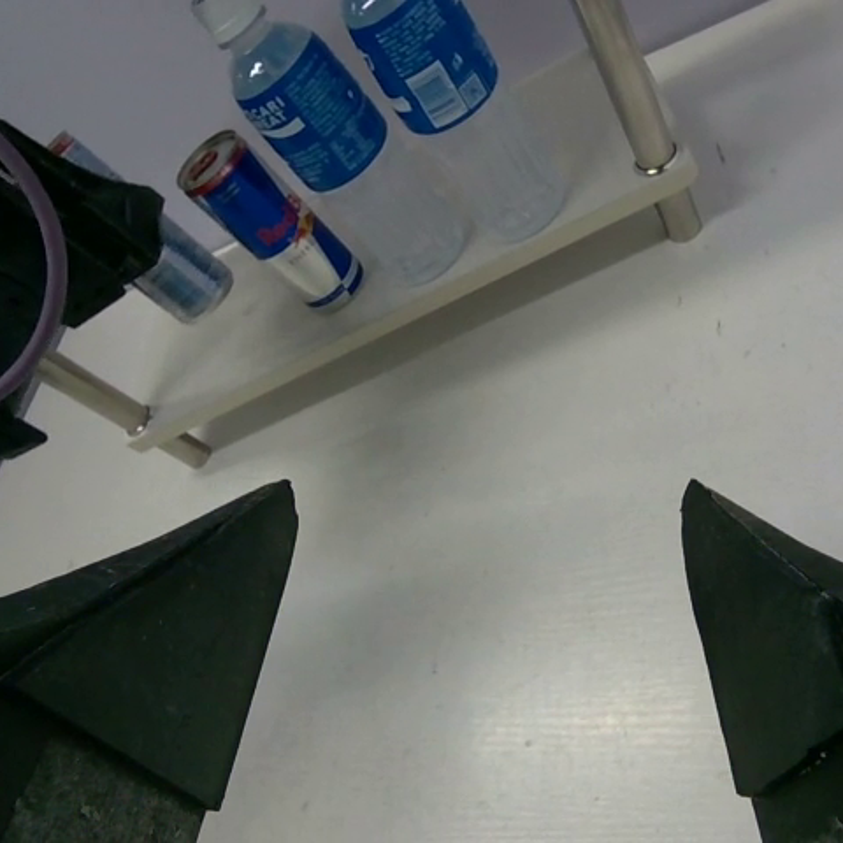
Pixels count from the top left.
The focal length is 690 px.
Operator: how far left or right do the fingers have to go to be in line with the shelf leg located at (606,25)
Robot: Right: 0.054 m.
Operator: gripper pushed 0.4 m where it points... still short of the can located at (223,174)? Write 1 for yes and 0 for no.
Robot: 0
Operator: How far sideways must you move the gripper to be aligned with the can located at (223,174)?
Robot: Left: 0.176 m.
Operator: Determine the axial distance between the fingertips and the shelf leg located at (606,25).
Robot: ~0.310 m.
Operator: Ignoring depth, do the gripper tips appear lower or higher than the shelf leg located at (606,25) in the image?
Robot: Lower.
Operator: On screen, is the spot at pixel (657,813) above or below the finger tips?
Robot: Below.
